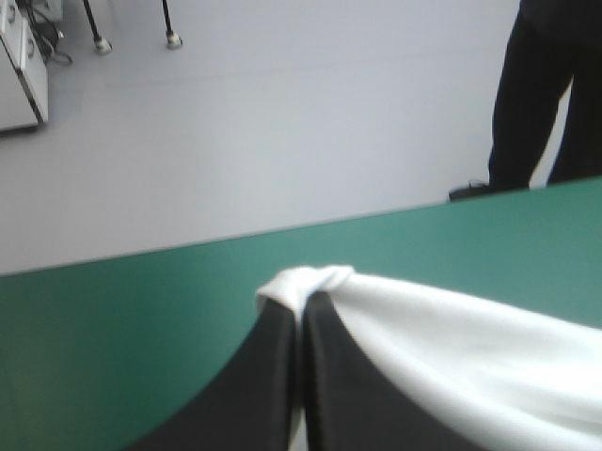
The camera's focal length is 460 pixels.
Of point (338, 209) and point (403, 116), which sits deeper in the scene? point (403, 116)
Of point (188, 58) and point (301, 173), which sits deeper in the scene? point (188, 58)
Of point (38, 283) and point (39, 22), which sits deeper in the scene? point (39, 22)
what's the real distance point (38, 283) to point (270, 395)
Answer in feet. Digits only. 2.1
